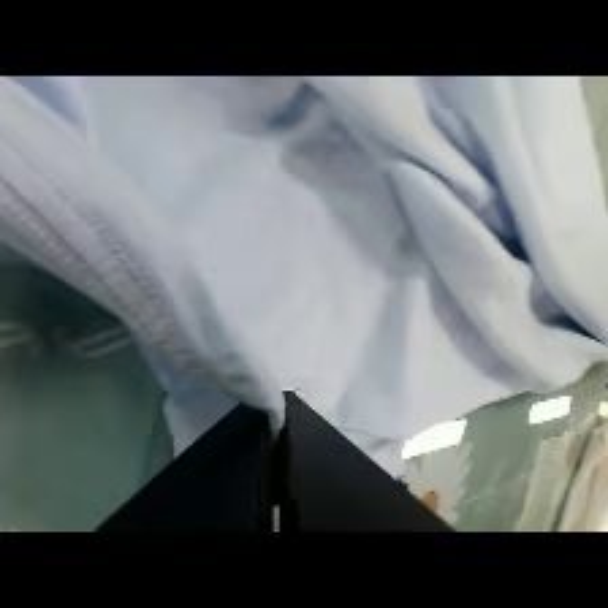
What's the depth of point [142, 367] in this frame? About 7.6 inches.
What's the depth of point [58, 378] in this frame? About 6.9 inches.
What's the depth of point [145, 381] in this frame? About 7.7 inches.
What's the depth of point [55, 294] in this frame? About 6.6 inches.
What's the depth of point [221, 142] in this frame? About 7.9 inches.
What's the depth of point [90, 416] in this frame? About 7.3 inches.
